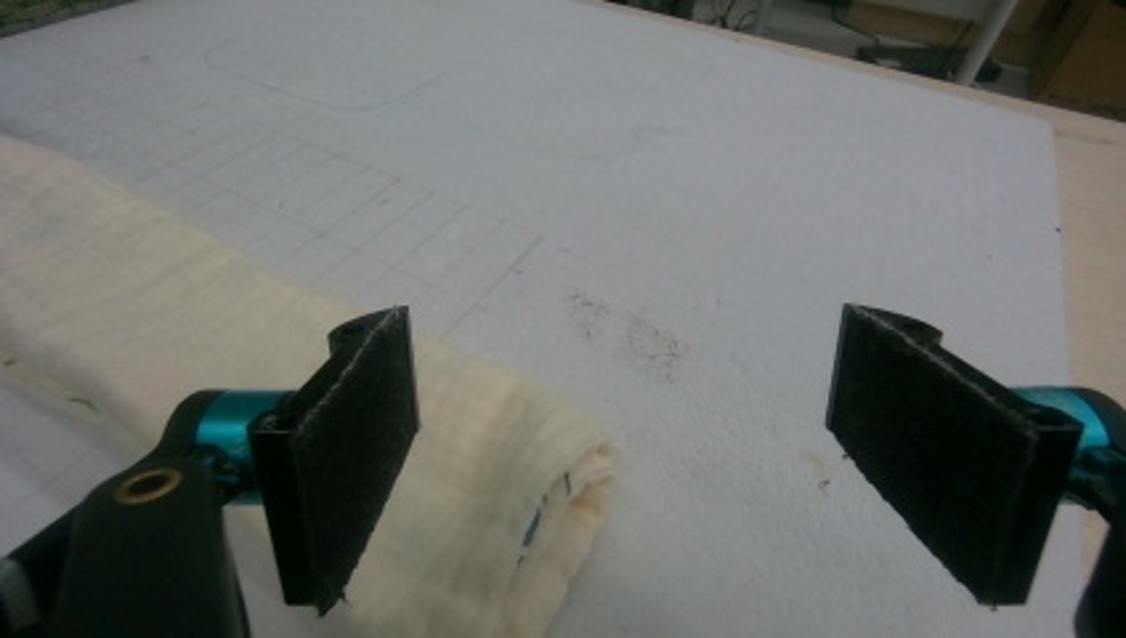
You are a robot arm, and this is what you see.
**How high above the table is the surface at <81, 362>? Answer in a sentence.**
The surface at <81, 362> is 1.6 cm above the table.

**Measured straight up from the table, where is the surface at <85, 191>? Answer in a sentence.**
Relative to the table, the height of the surface at <85, 191> is 1.9 cm.

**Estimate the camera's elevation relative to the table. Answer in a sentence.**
The camera is 15.3 cm above the table.

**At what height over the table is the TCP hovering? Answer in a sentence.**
To bring its tips level with the table, the hand must descend 6.8 cm.

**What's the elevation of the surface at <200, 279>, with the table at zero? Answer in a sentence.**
Relative to the table, the height of the surface at <200, 279> is 1.8 cm.

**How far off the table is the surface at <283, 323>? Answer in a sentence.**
Measured up from the table, the surface at <283, 323> is at 1.8 cm.

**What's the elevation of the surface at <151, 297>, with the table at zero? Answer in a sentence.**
Measured up from the table, the surface at <151, 297> is at 1.8 cm.

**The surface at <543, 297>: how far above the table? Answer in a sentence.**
The surface at <543, 297> is 0.0 cm above the table.

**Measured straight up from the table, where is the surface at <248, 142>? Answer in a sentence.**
The surface at <248, 142> is 0.0 cm above the table.

